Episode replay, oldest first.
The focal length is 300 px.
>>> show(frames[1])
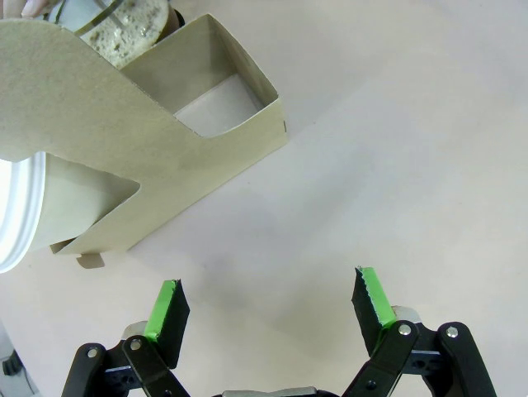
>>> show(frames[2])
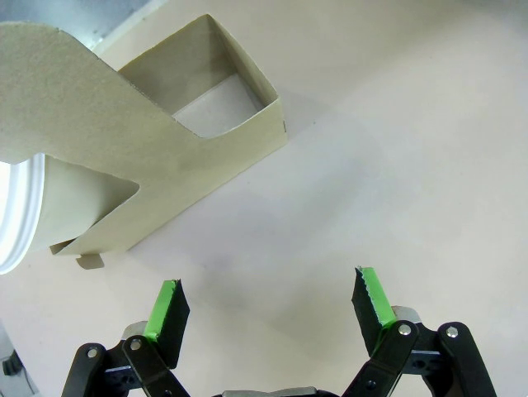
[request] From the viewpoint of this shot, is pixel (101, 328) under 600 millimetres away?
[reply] yes
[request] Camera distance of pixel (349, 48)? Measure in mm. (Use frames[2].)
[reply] The distance between the camera and pixel (349, 48) comes out to 251 millimetres.
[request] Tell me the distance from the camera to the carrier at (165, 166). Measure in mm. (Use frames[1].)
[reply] The distance between the camera and the carrier at (165, 166) comes out to 168 millimetres.
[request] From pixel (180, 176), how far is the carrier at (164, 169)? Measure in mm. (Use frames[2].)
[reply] The direct distance between pixel (180, 176) and the carrier at (164, 169) works out to 22 millimetres.
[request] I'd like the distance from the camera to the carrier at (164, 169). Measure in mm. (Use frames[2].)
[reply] Along the camera's viewing axis, the carrier at (164, 169) is 166 millimetres out.
